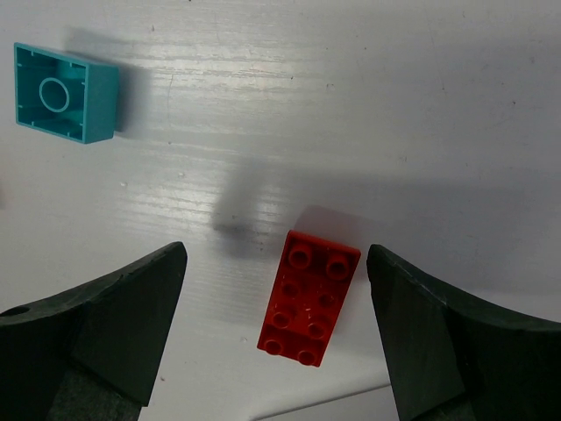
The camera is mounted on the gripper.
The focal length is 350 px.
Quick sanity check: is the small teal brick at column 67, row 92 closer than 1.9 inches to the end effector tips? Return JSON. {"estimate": false}
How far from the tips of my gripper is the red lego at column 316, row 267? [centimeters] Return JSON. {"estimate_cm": 1.9}
